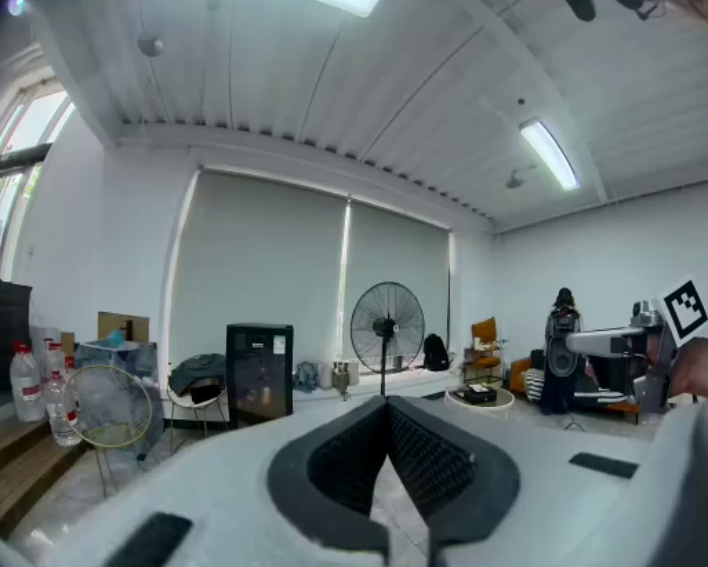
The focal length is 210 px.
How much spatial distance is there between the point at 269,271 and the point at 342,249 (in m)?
0.882

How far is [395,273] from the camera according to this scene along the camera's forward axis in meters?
2.765

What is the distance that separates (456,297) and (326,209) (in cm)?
228.9

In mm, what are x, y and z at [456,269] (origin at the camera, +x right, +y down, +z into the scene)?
(1623, -235, 3068)

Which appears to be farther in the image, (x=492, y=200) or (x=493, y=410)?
(x=492, y=200)

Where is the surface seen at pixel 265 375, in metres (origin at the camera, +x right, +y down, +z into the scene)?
(-0.537, 0.542, 1.148)

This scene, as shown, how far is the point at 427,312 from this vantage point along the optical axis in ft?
9.507

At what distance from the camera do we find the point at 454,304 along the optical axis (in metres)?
2.986

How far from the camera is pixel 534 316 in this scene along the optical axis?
101.01 inches

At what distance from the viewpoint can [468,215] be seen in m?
3.023

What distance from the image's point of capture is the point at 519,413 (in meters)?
1.741

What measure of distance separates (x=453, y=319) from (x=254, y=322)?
2.736 m

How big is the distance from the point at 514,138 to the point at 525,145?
17.6 cm

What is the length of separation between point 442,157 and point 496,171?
737 mm

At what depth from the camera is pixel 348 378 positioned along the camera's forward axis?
2.093 meters

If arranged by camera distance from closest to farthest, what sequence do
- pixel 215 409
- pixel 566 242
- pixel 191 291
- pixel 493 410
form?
pixel 493 410 → pixel 215 409 → pixel 191 291 → pixel 566 242

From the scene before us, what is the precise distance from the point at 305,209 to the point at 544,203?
3.498 metres

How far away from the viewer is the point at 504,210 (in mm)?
2852

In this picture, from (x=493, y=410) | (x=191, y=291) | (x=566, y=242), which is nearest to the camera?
(x=493, y=410)

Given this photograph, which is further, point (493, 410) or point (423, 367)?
point (423, 367)

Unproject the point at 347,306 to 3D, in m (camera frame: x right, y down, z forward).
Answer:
(-0.085, 0.279, 2.468)

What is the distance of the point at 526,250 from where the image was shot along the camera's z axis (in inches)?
110.86

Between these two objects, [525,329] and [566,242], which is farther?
[525,329]
